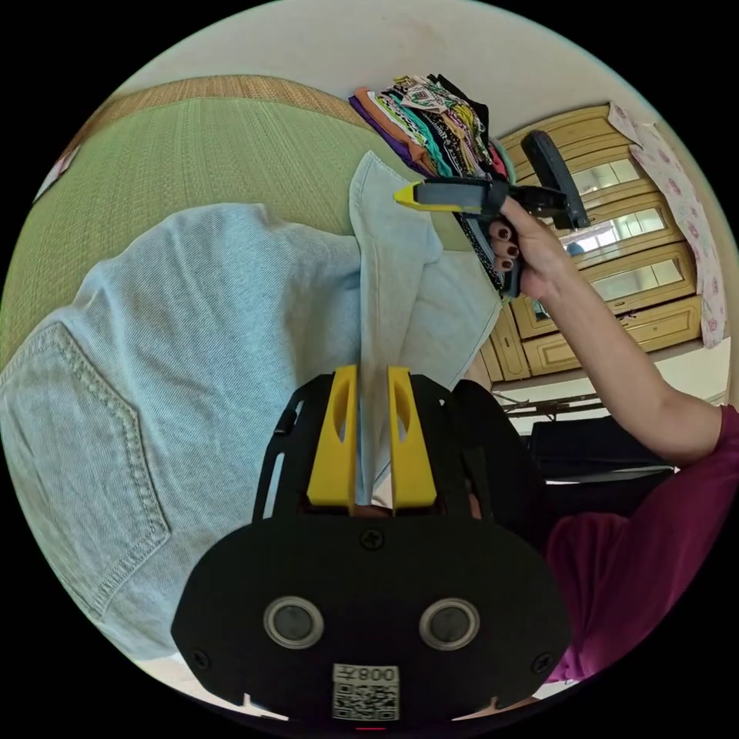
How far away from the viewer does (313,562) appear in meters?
0.04

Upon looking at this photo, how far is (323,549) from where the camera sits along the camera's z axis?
0.04 meters

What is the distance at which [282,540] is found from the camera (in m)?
0.05

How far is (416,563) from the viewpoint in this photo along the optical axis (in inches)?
1.67

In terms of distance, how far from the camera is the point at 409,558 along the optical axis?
43 millimetres

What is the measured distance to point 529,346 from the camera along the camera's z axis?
2.02m

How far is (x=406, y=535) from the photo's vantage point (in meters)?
0.05

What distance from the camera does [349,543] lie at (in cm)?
4.6

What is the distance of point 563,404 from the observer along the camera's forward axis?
4.213 ft

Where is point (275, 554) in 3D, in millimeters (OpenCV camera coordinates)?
(-26, 47, 43)
